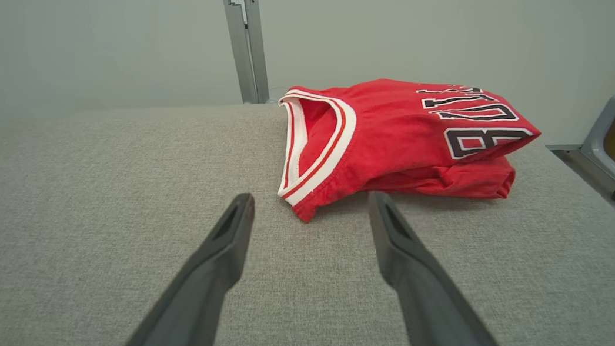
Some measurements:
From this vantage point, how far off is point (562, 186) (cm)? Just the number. 27.5
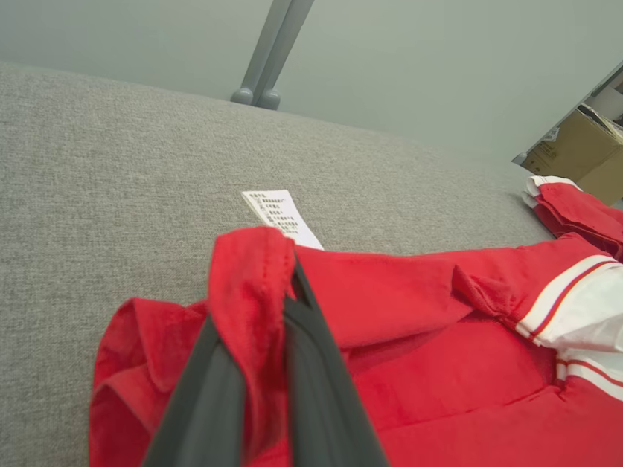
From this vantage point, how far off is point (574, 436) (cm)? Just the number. 21.2
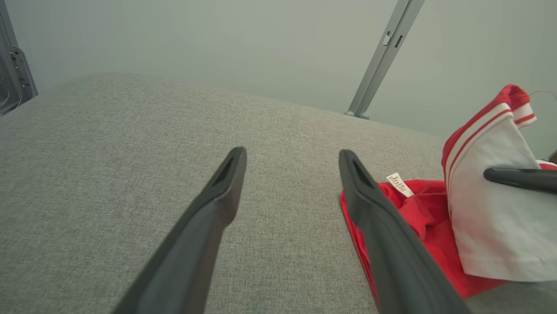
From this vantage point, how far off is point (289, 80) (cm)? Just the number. 64.6
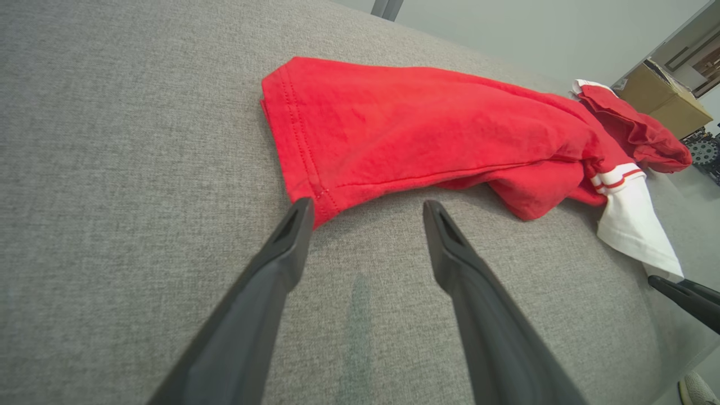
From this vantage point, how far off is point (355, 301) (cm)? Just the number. 13.8
